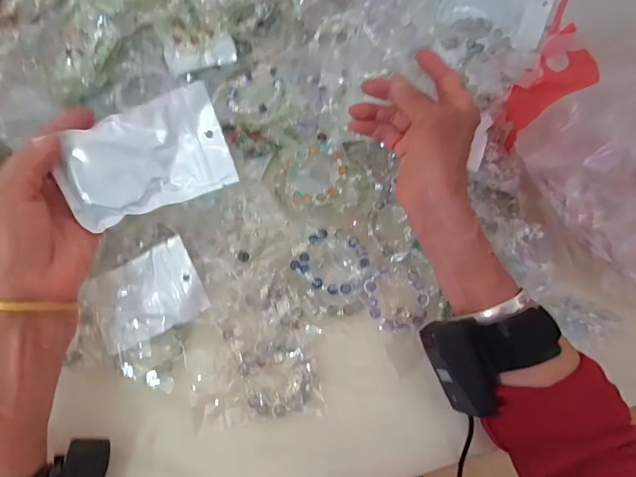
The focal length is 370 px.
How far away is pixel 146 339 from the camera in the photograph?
290mm

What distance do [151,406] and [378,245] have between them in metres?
0.242

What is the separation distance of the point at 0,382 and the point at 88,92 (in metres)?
0.286

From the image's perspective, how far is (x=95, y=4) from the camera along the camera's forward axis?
364 millimetres

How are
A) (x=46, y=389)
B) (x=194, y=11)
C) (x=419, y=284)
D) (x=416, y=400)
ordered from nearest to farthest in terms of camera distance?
(x=46, y=389) → (x=416, y=400) → (x=419, y=284) → (x=194, y=11)

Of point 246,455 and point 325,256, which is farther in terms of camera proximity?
point 325,256

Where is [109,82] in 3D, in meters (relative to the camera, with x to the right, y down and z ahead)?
(-0.216, -0.161, 0.364)

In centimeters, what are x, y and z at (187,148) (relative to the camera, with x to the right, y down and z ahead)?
(-10.0, -6.8, 27.4)

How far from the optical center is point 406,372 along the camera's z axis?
0.328 m

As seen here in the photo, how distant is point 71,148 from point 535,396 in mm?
372

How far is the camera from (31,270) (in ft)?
0.721

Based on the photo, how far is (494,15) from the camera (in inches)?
17.87

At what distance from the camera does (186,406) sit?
288mm

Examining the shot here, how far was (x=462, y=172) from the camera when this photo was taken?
0.983ft

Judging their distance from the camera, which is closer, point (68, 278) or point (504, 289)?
point (68, 278)

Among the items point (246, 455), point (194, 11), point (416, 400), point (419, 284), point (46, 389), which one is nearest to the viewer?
point (46, 389)

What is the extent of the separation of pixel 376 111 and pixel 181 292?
9.11 inches

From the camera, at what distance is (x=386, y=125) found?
1.130 feet

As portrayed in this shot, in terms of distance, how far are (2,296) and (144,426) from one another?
5.83 inches

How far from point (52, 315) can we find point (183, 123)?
6.35 inches

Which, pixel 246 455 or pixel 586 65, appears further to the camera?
pixel 586 65

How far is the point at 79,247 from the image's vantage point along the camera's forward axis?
0.250 metres

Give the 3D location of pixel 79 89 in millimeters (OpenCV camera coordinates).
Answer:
(-244, -153, 356)
